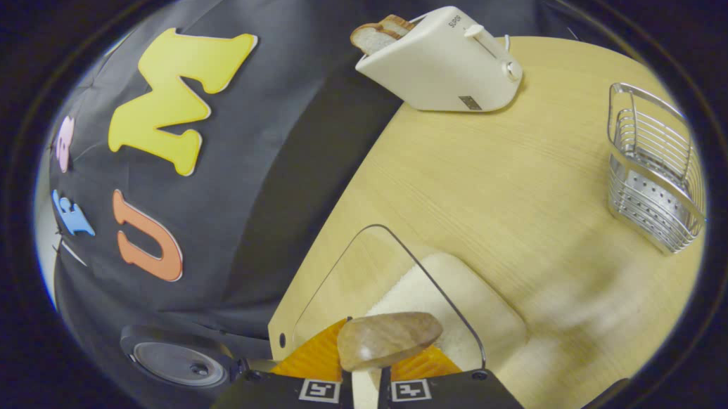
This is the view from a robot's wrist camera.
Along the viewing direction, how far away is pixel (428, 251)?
29.0 cm
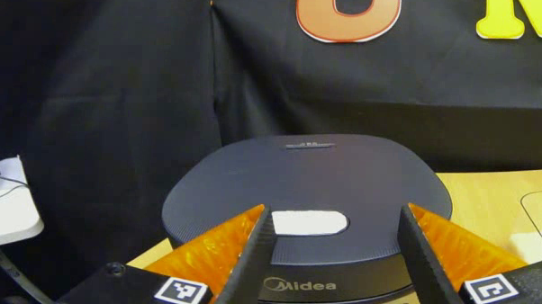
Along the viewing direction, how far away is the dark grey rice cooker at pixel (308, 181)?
21.1 cm
